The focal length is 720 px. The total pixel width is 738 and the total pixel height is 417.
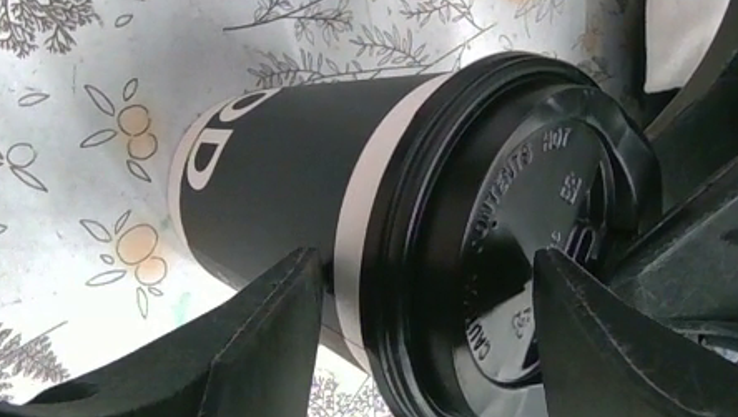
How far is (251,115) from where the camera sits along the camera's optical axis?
19.7 centimetres

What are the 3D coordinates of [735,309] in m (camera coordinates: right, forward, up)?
(0.087, 0.164, -0.024)

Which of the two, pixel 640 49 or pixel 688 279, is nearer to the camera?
pixel 688 279

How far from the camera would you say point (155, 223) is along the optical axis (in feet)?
0.733

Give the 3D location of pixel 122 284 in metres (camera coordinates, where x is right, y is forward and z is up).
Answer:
(-0.072, 0.220, -0.022)

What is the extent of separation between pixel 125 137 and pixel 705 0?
273mm

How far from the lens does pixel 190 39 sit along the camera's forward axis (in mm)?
221

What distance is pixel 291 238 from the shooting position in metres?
0.161

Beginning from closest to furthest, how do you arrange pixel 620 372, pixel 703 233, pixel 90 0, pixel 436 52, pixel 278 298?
pixel 620 372 < pixel 278 298 < pixel 703 233 < pixel 90 0 < pixel 436 52

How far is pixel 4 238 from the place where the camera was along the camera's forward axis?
0.196 metres

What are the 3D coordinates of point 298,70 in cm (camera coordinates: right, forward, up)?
(-2.4, 25.0, 4.8)

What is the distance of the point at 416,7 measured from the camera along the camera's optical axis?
0.283 metres

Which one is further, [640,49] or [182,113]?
[640,49]

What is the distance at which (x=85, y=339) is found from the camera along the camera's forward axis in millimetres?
216

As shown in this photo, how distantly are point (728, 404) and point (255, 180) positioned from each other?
0.428 ft

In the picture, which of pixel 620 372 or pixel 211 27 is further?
pixel 211 27

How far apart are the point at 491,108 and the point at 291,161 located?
51 mm

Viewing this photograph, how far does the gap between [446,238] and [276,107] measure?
78 millimetres

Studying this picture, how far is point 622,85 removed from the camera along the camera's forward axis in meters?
0.402

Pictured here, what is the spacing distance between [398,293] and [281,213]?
1.68 inches

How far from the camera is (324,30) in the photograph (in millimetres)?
254

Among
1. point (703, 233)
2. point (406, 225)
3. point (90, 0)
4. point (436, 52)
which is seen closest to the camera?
point (406, 225)

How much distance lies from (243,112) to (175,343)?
0.115m
